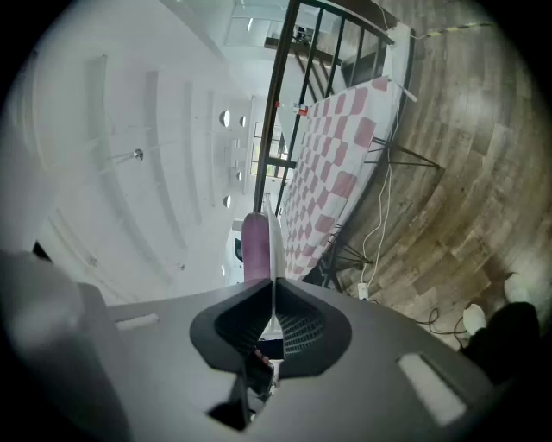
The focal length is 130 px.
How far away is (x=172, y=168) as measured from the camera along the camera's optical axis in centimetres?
313.1

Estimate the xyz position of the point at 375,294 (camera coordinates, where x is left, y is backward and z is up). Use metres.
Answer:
(-0.885, -0.897, -0.674)

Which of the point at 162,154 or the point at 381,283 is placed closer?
the point at 381,283

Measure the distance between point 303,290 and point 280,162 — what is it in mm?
1131

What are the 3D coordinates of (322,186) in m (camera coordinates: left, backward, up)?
(-0.202, -0.546, 0.145)

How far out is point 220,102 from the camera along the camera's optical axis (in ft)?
12.164

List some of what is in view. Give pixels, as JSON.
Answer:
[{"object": "eggplant", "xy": [254, 246]}, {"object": "plate", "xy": [273, 246]}]

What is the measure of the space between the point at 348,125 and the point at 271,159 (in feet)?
2.548

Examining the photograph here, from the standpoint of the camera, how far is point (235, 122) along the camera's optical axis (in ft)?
15.680

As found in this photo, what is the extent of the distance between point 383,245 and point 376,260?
14.9 cm

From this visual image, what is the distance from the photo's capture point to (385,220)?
3.035 ft

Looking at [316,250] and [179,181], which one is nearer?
[316,250]

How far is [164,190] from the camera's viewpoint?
2996 mm

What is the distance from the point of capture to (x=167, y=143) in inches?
105.66

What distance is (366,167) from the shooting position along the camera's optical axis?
3.515 feet

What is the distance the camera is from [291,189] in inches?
41.85

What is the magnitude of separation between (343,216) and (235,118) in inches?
233.77

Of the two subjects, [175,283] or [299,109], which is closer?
[299,109]
